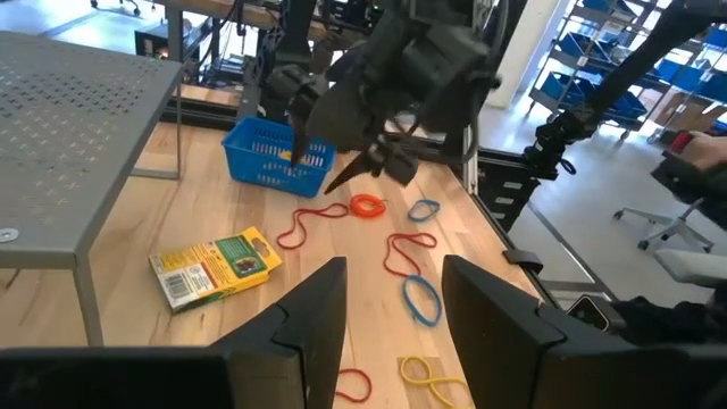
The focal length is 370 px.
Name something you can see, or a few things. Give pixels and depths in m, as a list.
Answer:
- crayon box (214, 267): 0.374 m

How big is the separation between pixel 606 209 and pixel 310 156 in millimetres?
3156

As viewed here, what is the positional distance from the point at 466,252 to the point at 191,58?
221.1 cm

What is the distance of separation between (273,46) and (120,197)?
309 millimetres

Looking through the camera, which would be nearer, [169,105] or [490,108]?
[169,105]

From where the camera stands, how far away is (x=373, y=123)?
1.105ft

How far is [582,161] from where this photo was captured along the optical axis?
3890 millimetres

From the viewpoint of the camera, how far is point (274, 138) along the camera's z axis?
1.969 feet

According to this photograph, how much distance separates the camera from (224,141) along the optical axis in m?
0.49

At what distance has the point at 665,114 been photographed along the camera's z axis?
15.184 feet

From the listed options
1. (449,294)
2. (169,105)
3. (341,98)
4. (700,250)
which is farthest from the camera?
(700,250)

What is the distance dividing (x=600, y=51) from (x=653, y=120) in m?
1.54

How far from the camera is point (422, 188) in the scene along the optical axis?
660 mm

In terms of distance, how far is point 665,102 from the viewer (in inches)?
180.64

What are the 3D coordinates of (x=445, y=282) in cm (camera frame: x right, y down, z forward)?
(2.2, 2.1, 10.3)

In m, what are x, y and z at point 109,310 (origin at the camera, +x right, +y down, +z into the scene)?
(-0.225, 0.090, 0.320)

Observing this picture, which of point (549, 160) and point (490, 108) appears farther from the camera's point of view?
point (490, 108)

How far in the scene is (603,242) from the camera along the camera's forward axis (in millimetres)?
2523
